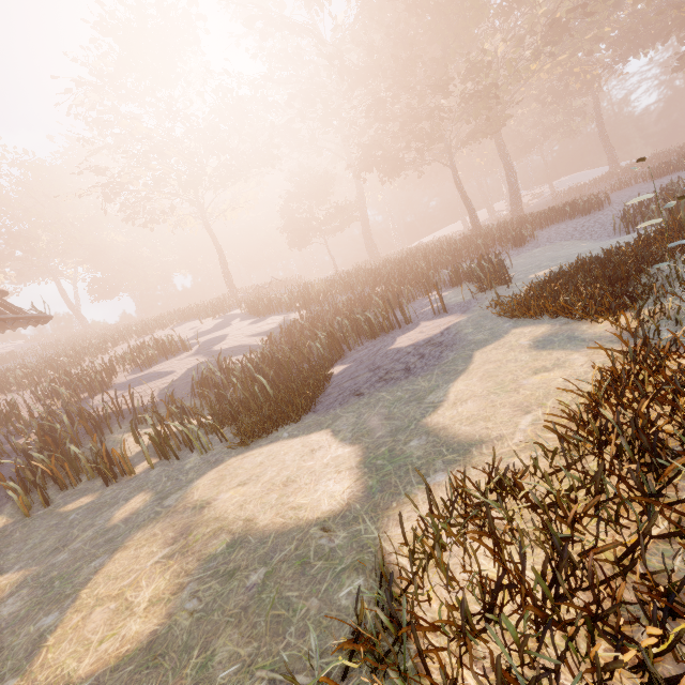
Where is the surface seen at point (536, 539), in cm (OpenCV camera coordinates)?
(136, 139, 240)

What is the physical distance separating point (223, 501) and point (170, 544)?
84 cm

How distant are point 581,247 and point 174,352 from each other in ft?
71.2

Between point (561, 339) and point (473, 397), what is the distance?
86.9 inches

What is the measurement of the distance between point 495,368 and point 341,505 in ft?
11.7

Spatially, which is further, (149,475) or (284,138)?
(284,138)

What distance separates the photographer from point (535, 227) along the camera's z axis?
25984 millimetres

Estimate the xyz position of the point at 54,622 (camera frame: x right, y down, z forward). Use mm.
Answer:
(-3425, 3323, 4066)

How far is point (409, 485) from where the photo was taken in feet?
12.6

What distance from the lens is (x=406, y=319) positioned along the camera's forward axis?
1389cm

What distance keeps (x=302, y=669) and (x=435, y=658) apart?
948 millimetres

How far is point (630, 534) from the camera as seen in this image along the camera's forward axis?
7.15ft

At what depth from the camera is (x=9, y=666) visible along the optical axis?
3650 mm

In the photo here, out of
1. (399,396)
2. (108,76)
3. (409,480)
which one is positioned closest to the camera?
(409,480)

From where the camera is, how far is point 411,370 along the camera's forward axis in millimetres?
7535

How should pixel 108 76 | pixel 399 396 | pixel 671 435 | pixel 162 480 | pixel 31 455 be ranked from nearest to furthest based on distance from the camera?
pixel 671 435 → pixel 399 396 → pixel 162 480 → pixel 31 455 → pixel 108 76

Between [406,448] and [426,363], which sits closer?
[406,448]

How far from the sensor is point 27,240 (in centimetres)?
4791

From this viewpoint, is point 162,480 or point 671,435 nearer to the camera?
point 671,435

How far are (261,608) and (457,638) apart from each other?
178 centimetres

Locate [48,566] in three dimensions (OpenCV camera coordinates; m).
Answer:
(-4.76, 3.63, 5.55)

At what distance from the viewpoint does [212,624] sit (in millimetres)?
3082

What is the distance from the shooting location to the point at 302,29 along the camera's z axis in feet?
99.0
